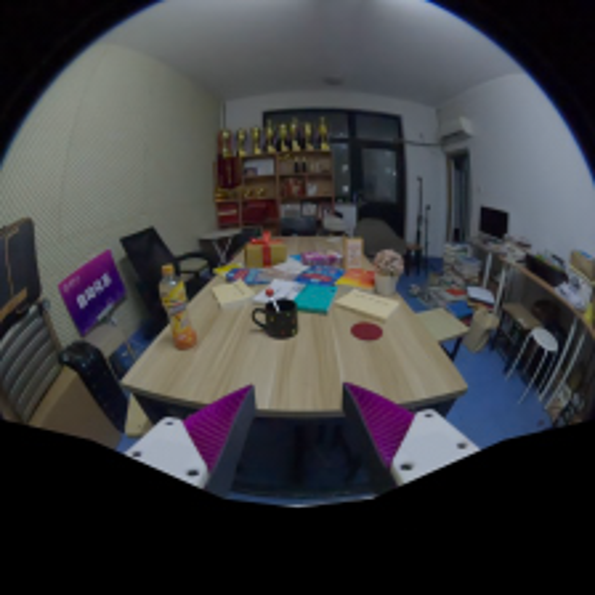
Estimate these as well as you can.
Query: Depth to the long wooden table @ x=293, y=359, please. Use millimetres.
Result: That's 547 millimetres.
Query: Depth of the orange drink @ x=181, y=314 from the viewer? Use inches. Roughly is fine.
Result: Around 21 inches.
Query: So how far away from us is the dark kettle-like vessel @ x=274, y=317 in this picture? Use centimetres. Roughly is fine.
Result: Estimated at 61 centimetres.
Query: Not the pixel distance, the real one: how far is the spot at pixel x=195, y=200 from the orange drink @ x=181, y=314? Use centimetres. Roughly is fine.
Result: Roughly 268 centimetres.
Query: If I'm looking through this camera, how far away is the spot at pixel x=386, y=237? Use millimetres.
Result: Roughly 2846 millimetres from the viewpoint.
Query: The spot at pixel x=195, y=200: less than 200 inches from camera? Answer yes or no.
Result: Yes.
